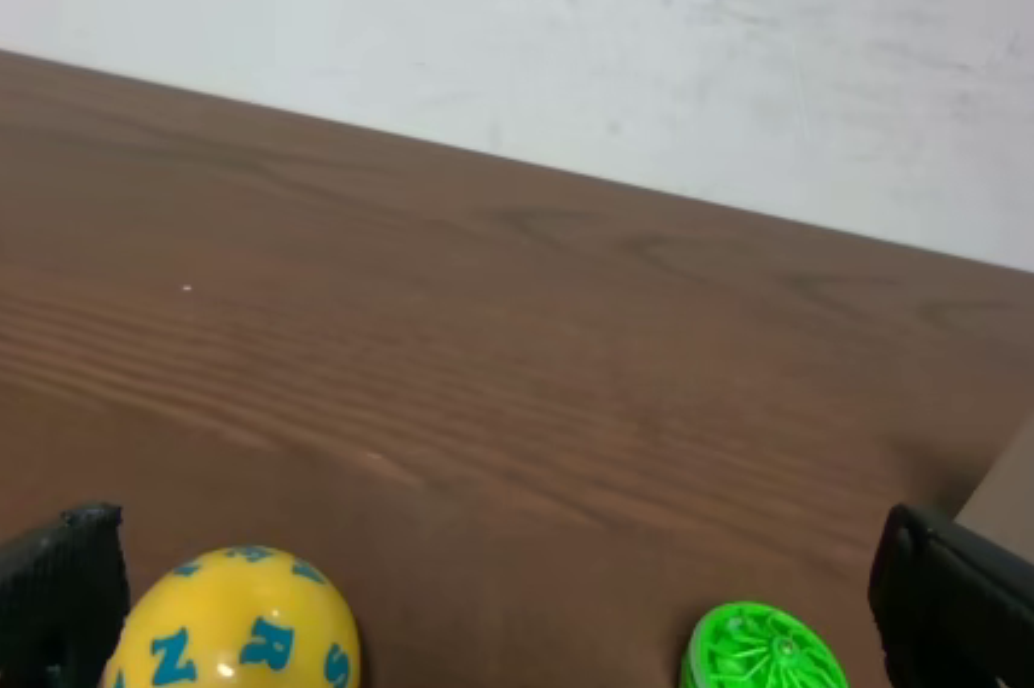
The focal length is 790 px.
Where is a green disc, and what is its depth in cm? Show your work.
Position in the image: (759, 662)
Endpoints: (687, 652), (829, 652)
Size in pixels = 829 - 687 = 142 px
Actual size: about 4.6 cm
Distance from the camera = focal length * actual size / size in pixels = 790 * 4.6 / 142 = 25.6 cm
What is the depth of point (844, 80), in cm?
55.1
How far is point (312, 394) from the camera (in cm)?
35.9
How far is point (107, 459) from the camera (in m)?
0.307
